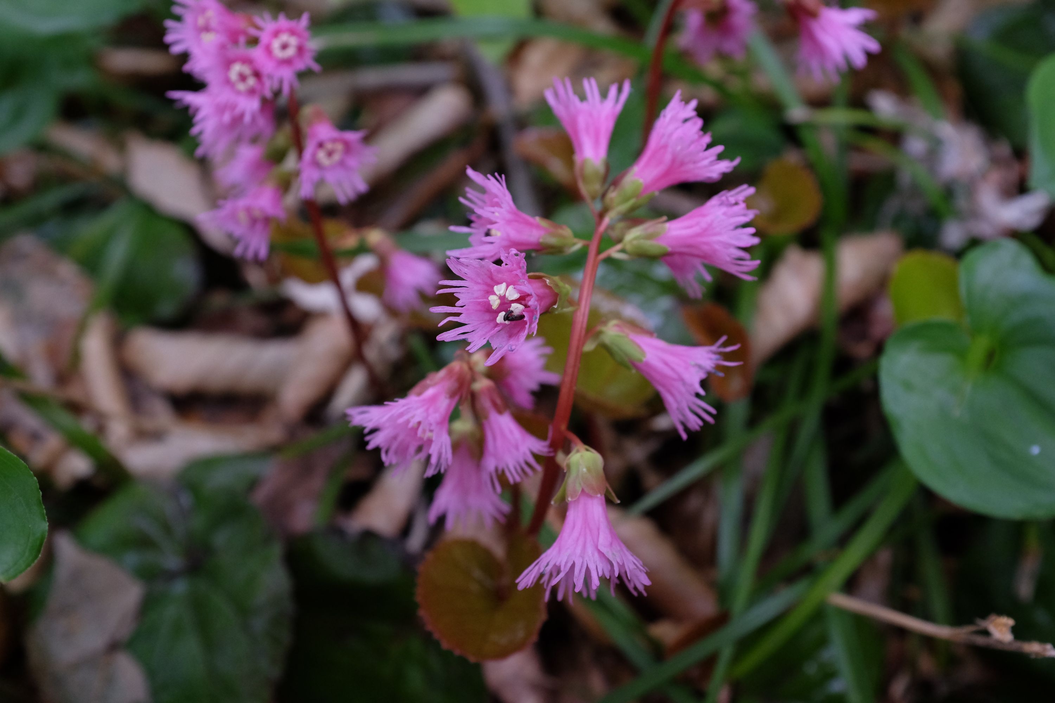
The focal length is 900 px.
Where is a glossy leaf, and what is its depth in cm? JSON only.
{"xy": [480, 599], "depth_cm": 18.2}
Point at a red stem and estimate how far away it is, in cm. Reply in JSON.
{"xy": [569, 385], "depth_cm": 15.1}
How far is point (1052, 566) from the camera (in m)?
0.225
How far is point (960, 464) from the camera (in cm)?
18.9
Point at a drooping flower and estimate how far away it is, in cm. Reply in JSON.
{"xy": [494, 304], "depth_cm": 13.8}
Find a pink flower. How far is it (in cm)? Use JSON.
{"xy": [586, 554], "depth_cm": 14.7}
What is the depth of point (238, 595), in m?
0.221
